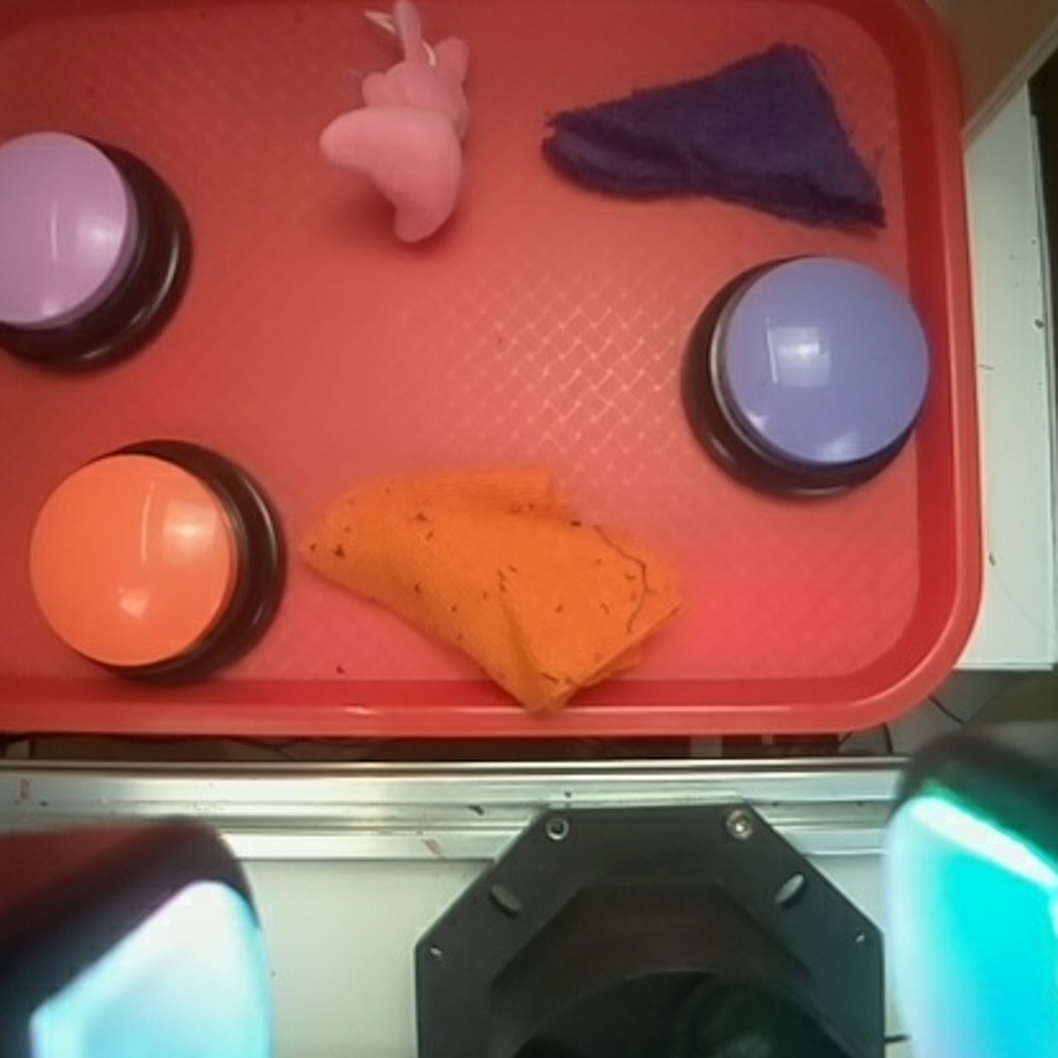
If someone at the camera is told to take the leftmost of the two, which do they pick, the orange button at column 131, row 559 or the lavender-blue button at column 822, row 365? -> the orange button
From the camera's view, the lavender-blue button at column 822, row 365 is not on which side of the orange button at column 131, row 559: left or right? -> left
